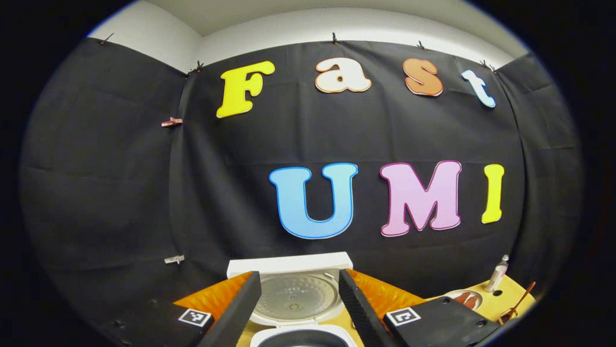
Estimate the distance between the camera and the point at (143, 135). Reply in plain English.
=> In camera coordinates, the point at (143, 135) has a depth of 56.9 centimeters.
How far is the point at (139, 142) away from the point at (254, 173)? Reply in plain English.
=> Going straight from the point at (139, 142) to the point at (254, 173) covers 54.9 centimeters.
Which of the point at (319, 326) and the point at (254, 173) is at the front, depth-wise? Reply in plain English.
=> Of the point at (319, 326) and the point at (254, 173), the lower depth value goes to the point at (319, 326).
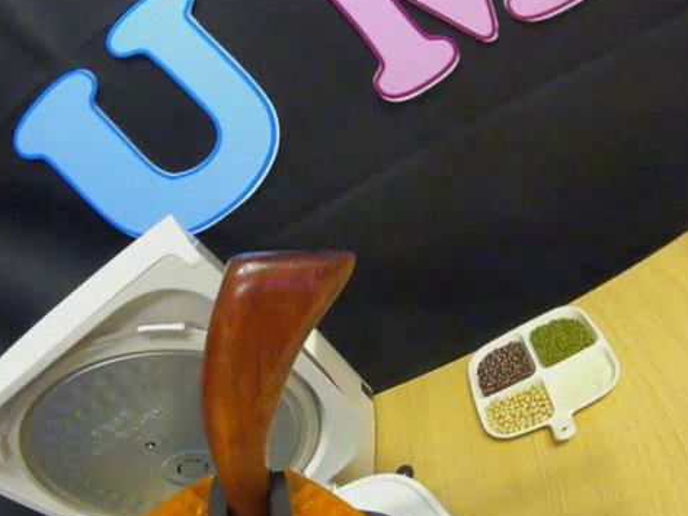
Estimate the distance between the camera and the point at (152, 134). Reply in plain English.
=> In camera coordinates, the point at (152, 134) has a depth of 50.9 centimeters.
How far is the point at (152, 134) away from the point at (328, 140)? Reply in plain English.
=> Going straight from the point at (152, 134) to the point at (328, 140) covers 21.3 centimeters.
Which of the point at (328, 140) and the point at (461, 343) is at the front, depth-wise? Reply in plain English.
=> Of the point at (328, 140) and the point at (461, 343), the lower depth value goes to the point at (328, 140).
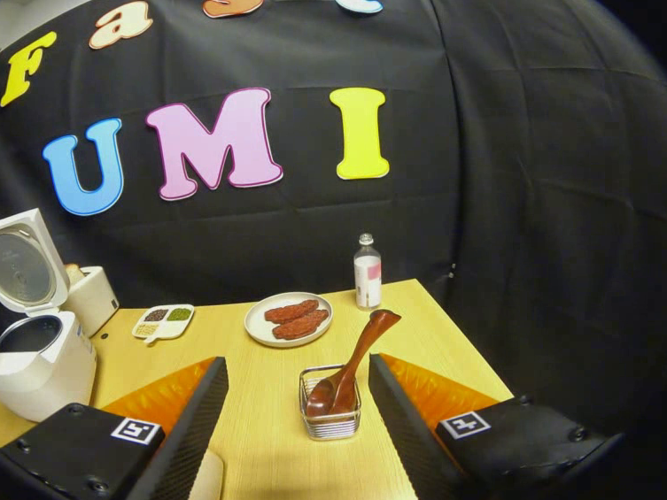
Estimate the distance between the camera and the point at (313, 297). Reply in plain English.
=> In camera coordinates, the point at (313, 297) has a depth of 67.0 centimeters.
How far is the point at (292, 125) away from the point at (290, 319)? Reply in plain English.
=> Going straight from the point at (292, 125) to the point at (290, 319) covers 56.5 centimeters.
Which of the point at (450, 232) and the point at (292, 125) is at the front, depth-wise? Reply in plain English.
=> Of the point at (450, 232) and the point at (292, 125), the lower depth value goes to the point at (292, 125).
